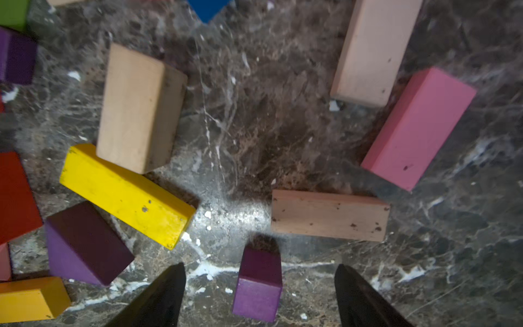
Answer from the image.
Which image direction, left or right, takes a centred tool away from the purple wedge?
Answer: right
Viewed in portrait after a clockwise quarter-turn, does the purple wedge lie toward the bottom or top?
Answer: top
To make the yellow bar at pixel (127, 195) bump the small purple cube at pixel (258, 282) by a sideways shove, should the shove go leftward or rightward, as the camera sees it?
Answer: rightward
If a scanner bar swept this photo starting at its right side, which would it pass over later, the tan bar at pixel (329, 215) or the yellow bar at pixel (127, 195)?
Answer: the yellow bar
